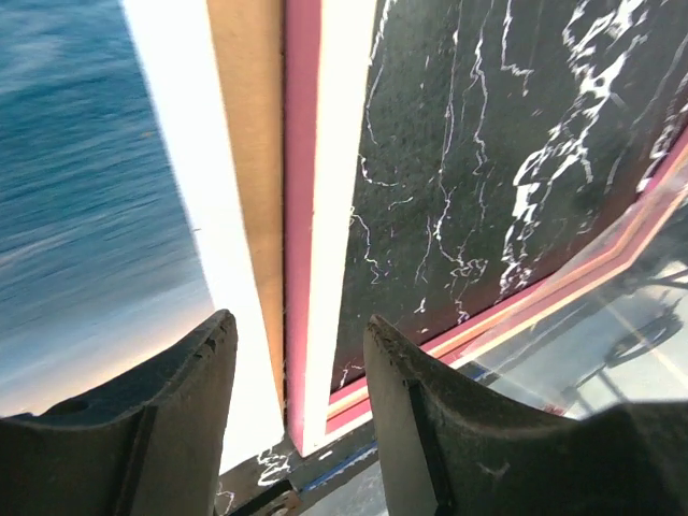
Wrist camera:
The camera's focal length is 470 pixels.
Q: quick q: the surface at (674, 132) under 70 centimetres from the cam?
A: Yes.
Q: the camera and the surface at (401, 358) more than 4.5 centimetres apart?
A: Yes.
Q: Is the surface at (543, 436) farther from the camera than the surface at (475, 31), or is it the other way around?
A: The surface at (475, 31).
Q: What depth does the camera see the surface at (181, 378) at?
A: Approx. 8.6 centimetres.
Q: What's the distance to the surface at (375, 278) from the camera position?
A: Approx. 23.5 centimetres.
